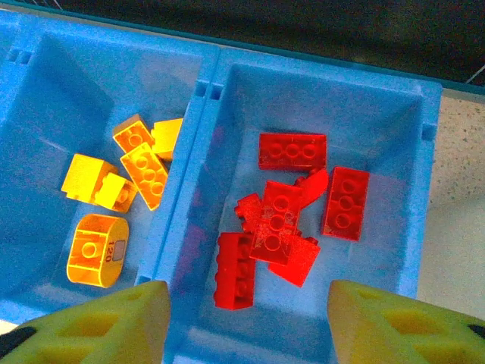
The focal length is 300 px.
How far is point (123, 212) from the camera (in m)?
0.30
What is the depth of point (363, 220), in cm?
26.1
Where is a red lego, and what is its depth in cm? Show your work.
Position in the image: (345, 202)
Opposite edges: (339, 237), (353, 170)
Apparent size = √((353 − 339)² + (237 − 170)²) = 68 px
Actual size ≈ 6.2 cm
Distance = focal length × actual size / apparent size = 300 × 6.2 / 68 = 27.4 cm
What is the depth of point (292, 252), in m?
0.25
